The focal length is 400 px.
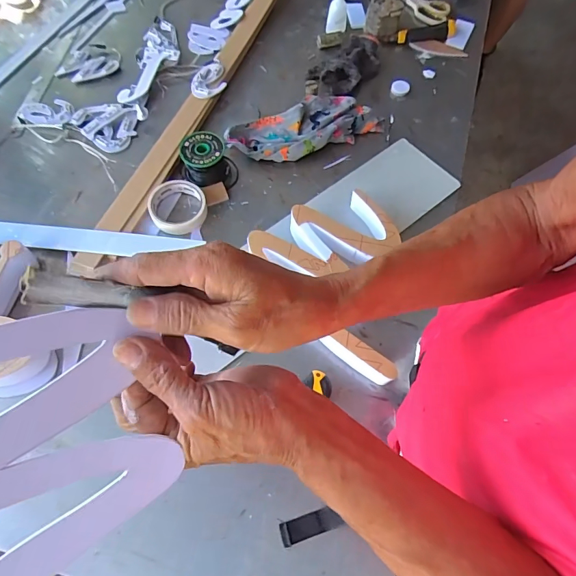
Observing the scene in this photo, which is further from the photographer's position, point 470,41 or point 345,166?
point 470,41

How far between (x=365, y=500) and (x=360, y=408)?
0.974 ft

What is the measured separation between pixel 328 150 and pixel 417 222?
0.20 m

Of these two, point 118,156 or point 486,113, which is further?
point 486,113

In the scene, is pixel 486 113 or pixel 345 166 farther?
pixel 486 113

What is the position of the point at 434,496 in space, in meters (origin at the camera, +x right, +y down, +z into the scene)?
(0.100, 0.143, 0.275)

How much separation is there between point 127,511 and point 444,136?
2.472 ft

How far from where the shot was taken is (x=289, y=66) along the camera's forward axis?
82.2 centimetres

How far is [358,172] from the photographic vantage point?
700mm

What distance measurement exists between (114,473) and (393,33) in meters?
0.95

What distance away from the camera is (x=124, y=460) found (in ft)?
0.81

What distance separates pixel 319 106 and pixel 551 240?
0.50 metres

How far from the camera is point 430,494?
0.27m

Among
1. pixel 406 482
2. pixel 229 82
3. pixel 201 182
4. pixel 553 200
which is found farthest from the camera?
pixel 229 82

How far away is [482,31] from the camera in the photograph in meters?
0.89

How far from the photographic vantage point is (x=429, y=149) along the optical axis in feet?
2.38

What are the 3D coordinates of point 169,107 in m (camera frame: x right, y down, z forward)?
(-0.224, -0.341, 0.762)

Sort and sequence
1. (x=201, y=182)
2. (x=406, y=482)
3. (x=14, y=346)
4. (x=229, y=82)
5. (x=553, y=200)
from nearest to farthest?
1. (x=14, y=346)
2. (x=406, y=482)
3. (x=553, y=200)
4. (x=201, y=182)
5. (x=229, y=82)

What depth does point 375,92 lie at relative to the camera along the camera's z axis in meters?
0.79

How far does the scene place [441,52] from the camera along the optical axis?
0.84m

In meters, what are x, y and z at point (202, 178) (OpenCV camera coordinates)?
(-0.142, -0.183, 0.671)

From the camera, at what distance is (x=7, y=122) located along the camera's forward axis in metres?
0.73

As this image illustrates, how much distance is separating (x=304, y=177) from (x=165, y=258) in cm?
51.0
